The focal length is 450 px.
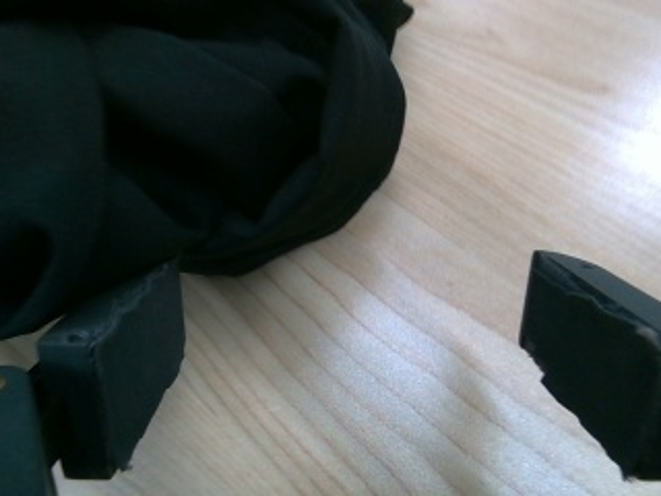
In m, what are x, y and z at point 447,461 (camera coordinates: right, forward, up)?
(0.030, 0.115, -0.055)

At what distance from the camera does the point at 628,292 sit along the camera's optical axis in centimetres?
7.5

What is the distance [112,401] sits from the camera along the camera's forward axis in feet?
0.20

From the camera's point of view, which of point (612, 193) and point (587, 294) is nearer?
point (587, 294)

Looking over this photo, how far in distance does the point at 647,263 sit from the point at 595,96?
0.07 meters

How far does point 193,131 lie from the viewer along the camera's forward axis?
0.07 metres

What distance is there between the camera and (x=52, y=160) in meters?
0.06

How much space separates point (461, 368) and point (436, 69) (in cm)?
12.1

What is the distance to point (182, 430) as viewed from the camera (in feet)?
0.39

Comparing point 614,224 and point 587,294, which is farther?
point 614,224

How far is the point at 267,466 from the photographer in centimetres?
11.5

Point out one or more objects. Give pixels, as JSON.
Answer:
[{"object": "black cloth", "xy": [135, 135]}]

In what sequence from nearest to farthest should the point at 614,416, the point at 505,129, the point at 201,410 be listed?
the point at 614,416, the point at 201,410, the point at 505,129

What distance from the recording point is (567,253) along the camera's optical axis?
5.64 inches

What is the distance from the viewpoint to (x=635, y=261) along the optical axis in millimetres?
142

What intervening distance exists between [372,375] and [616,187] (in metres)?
0.11

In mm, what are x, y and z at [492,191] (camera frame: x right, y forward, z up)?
(55, 155, 19)

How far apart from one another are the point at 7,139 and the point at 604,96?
193 millimetres
